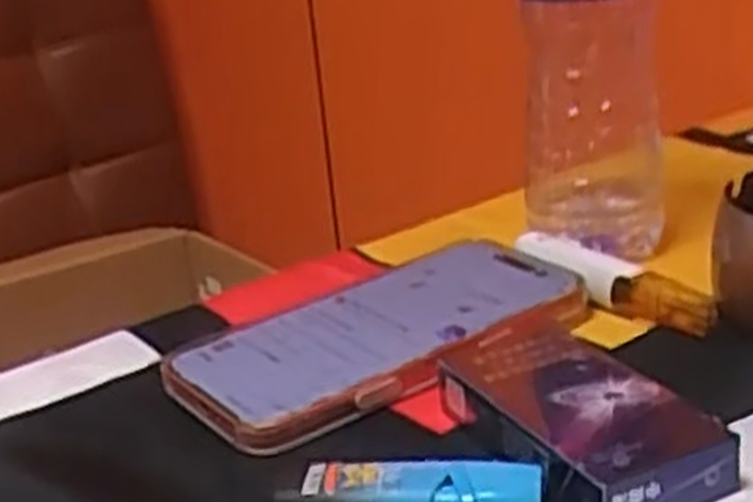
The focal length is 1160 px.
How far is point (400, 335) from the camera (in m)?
0.454
